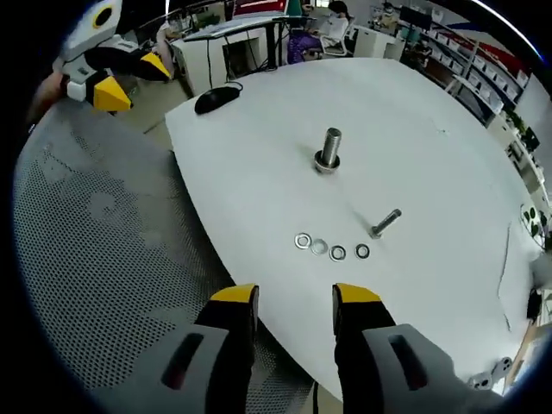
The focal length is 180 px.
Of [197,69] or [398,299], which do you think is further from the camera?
[197,69]

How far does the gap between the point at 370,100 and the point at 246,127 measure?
31.5 centimetres

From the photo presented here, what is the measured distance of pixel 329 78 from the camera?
419 mm

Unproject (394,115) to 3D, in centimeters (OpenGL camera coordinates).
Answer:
(25.6, 22.1, -34.6)

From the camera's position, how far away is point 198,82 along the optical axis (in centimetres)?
151.3

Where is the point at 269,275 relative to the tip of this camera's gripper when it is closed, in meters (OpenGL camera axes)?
(-0.032, -0.022, -0.065)

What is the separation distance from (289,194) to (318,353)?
202 mm

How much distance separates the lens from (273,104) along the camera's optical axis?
0.34 meters

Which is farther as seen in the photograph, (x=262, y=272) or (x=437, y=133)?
(x=437, y=133)

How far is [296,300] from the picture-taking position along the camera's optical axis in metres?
0.18

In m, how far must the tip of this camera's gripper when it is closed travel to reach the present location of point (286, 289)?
0.07

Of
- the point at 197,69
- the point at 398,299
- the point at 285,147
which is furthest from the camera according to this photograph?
the point at 197,69

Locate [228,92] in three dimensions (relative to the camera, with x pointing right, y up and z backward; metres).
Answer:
(-0.142, 0.267, -0.351)

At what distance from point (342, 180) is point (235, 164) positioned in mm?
161

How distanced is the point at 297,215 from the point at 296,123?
18.2 cm

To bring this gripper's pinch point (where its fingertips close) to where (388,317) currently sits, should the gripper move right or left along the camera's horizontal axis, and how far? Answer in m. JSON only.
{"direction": "right", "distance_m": 0.033}

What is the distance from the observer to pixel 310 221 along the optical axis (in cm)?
22.3

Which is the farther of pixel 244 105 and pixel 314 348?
pixel 244 105

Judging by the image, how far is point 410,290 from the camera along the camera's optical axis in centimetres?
17.8

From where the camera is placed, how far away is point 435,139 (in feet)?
1.05

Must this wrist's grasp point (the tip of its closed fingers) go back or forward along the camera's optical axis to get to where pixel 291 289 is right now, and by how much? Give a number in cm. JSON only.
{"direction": "forward", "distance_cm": 5.8}

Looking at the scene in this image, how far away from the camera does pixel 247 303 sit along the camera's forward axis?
0.08 metres

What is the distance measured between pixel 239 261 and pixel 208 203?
0.304 feet

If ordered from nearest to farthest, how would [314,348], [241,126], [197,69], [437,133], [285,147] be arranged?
[314,348] → [285,147] → [241,126] → [437,133] → [197,69]

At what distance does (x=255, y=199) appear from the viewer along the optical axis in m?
0.24

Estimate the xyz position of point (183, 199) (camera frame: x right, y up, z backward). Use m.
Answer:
(-0.168, 0.011, -0.256)

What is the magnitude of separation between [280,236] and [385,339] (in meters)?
0.17
